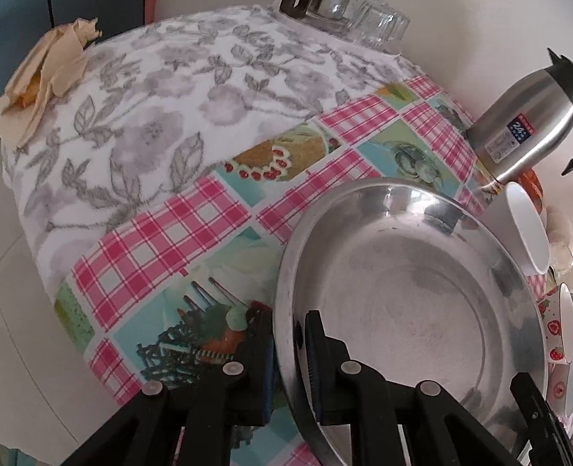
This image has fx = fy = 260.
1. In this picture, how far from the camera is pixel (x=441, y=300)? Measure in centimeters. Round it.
16 centimeters
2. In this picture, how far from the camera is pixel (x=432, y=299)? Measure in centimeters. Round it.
16 centimeters
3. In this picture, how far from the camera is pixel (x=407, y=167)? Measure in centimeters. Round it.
25 centimeters
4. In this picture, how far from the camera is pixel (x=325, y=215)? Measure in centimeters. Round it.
15 centimeters
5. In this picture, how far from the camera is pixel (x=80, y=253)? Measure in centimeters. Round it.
13 centimeters
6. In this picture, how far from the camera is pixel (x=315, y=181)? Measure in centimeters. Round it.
21 centimeters
